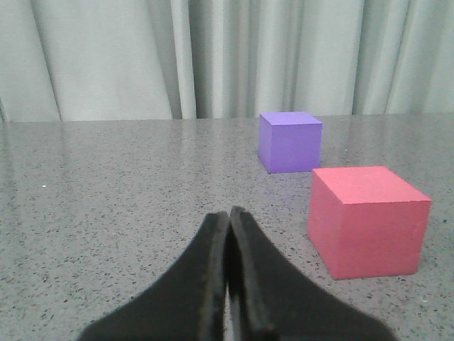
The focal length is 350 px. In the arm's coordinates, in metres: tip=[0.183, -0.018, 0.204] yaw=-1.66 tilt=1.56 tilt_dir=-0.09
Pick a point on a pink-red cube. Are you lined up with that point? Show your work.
Pink-red cube: at (367, 222)
Going straight down, the gripper lands at: (226, 255)
Offset right in the picture ≈ 0.095 m
Offset up in the picture ≈ 0.104 m
Picture right, in the arm's axes = (cos(yaw), sin(yaw)) = (cos(-1.66), sin(-1.66)) = (-0.089, -0.996)
Picture up, in the arm's axes = (-sin(yaw), cos(yaw)) = (0.996, -0.089)
Move = offset right × picture right + offset up × picture up = 0.095 × (-0.089, -0.996) + 0.104 × (0.996, -0.089) = (0.095, -0.104) m
New position = tip + move = (0.183, -0.018) + (0.095, -0.104) = (0.278, -0.122) m
Length of the move = √(0.095² + (-0.104)²) = 0.141 m
Lined up (within 0.02 m)? 0.141 ≥ 0.02, so no
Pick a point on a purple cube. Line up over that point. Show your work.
Purple cube: at (289, 135)
Going straight down, the gripper lands at: (226, 255)
Offset right in the picture ≈ 0.077 m
Offset up in the picture ≈ 0.287 m
Picture right, in the arm's axes = (cos(yaw), sin(yaw)) = (cos(-1.66), sin(-1.66)) = (-0.089, -0.996)
Picture up, in the arm's axes = (-sin(yaw), cos(yaw)) = (0.996, -0.089)
Move = offset right × picture right + offset up × picture up = 0.077 × (-0.089, -0.996) + 0.287 × (0.996, -0.089) = (0.279, -0.102) m
New position = tip + move = (0.183, -0.018) + (0.279, -0.102) = (0.462, -0.120) m
Length of the move = √(0.279² + (-0.102)²) = 0.297 m
Lined up before moving (within 0.02 m)? 0.297 ≥ 0.02, so no
